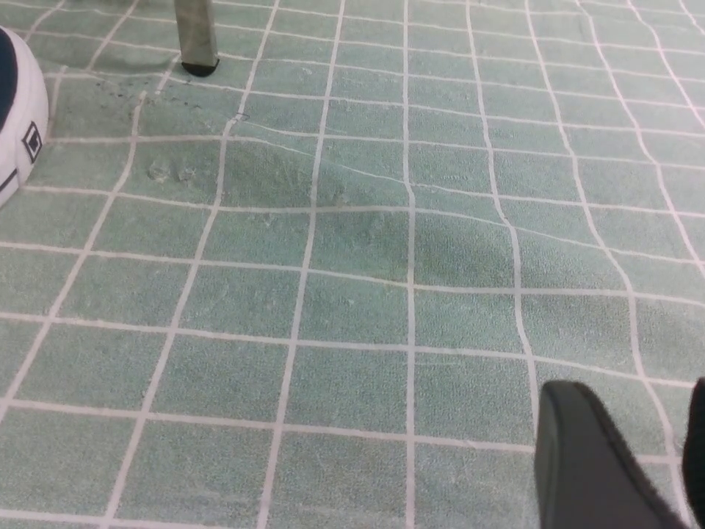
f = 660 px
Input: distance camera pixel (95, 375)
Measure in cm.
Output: 24.4cm
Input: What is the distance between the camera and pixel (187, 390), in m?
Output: 0.243m
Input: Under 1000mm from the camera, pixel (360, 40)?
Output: Yes
